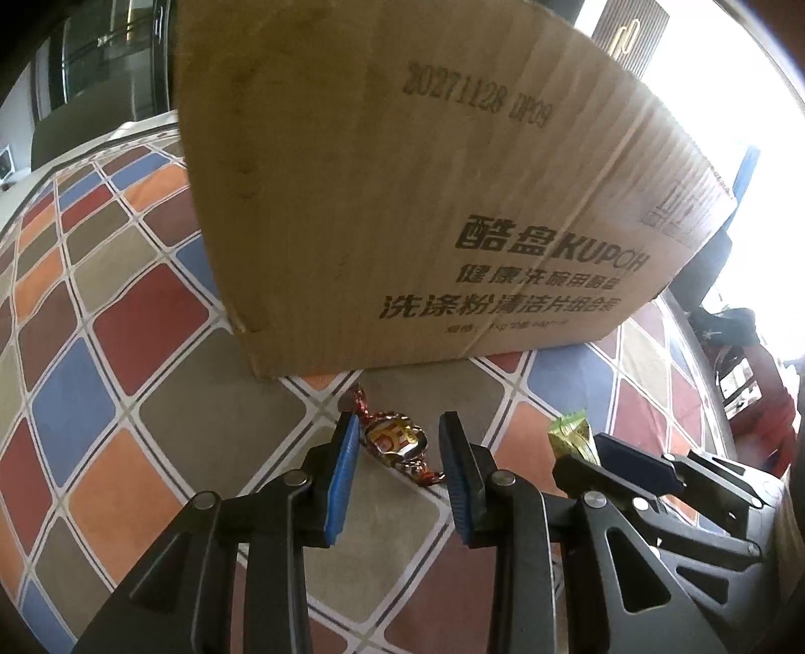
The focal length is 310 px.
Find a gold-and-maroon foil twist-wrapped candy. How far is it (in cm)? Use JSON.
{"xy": [392, 439], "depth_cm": 11.8}
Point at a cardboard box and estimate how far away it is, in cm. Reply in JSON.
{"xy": [415, 180], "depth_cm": 6.2}
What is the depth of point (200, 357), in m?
0.134
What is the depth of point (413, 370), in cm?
15.8
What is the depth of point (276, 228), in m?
0.065
